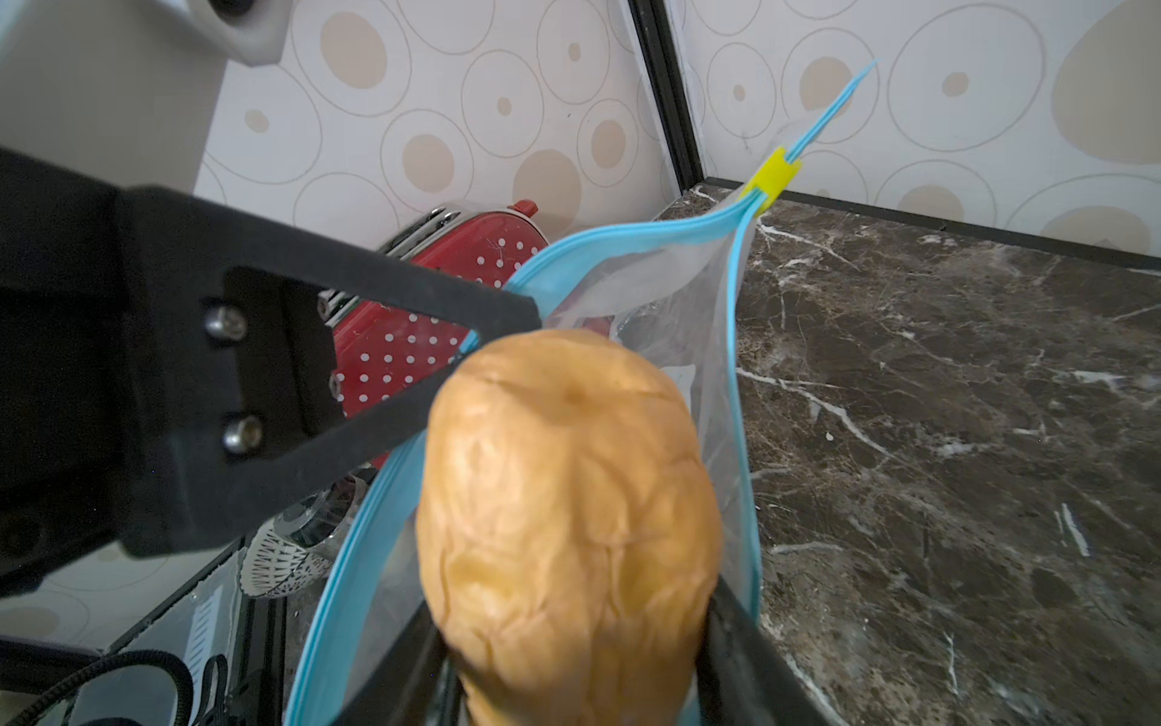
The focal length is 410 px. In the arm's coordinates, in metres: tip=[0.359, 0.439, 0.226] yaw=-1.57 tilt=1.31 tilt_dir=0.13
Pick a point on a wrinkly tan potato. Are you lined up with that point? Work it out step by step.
Wrinkly tan potato: at (565, 503)
Where the gripper would land if lowered straight down: (581, 592)
Gap right in the picture ≈ 0.017 m (measured in the arm's xy plane; from this camera angle, the point appears left of the landing spot)
Gap up in the picture ≈ -0.004 m
Picture right, in the arm's axes = (cos(yaw), sin(yaw)) = (cos(-1.57), sin(-1.57)) = (0.001, -1.000)
Picture up, in the arm's axes = (-sin(yaw), cos(yaw)) = (1.000, 0.001)
Move = gap right × picture right + gap up × picture up = 0.017 × (0.001, -1.000) + (-0.004) × (1.000, 0.001) = (-0.004, -0.017) m
Goal = tip + move = (0.359, 0.439) + (-0.004, -0.017) = (0.355, 0.422) m
Length of the move = √((-0.004)² + (-0.017)²) = 0.017 m
Lined up (within 0.02 m)? 0.017 < 0.02, so yes
